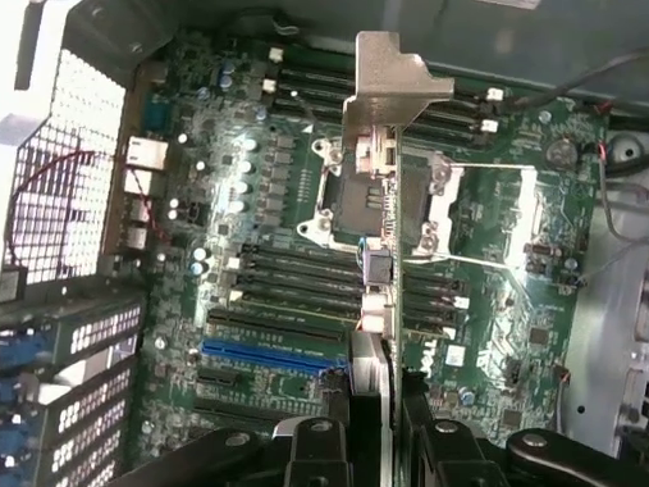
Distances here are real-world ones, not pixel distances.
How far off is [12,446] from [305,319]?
17.2cm

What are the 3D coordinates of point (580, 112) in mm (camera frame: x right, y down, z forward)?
(171, -88, 327)

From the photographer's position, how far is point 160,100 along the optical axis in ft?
1.099

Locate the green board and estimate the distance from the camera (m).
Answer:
(256, 249), 0.334 m

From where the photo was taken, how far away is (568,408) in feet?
1.136

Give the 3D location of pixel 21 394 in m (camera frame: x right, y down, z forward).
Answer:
(-0.140, 0.070, 0.237)

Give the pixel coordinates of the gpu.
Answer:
(392, 89)

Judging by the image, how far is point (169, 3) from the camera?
27.3 centimetres

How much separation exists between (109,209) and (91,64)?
3.33 inches

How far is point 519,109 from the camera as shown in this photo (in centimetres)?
32.9

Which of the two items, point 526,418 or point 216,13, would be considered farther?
point 526,418

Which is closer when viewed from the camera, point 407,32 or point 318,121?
point 407,32

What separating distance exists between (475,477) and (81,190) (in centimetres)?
25.3

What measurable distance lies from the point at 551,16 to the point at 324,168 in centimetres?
15.8

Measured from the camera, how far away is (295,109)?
1.092 ft

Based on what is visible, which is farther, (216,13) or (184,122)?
(184,122)

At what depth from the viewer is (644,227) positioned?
1.114 feet

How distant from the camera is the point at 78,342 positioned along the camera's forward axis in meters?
0.256

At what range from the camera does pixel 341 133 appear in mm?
336
